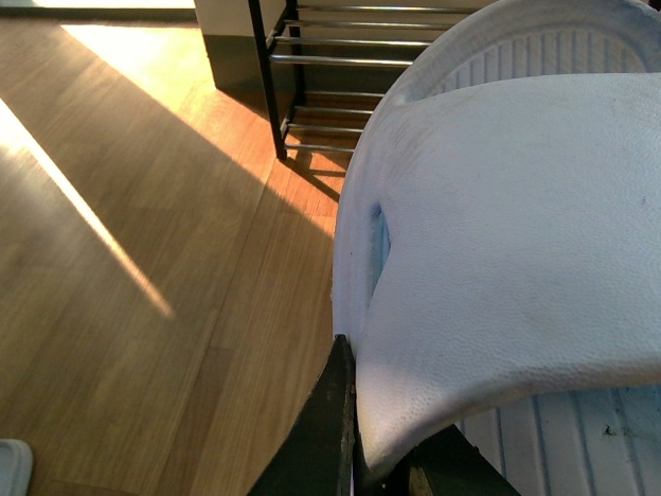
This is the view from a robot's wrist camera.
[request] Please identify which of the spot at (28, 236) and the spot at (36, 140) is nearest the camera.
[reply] The spot at (28, 236) is closer to the camera.
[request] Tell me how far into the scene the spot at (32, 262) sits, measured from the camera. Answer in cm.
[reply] Estimated at 68.5 centimetres.
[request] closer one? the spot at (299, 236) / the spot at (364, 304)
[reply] Looks like the spot at (364, 304).
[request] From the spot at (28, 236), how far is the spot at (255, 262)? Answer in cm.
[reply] They're about 41.3 centimetres apart.
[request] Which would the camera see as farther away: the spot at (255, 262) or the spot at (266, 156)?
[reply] Looks like the spot at (266, 156).
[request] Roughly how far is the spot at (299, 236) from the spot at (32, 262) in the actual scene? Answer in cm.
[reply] approx 44.2 centimetres
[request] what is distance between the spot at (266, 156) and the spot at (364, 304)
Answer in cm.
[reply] Best guess: 75.9 centimetres.
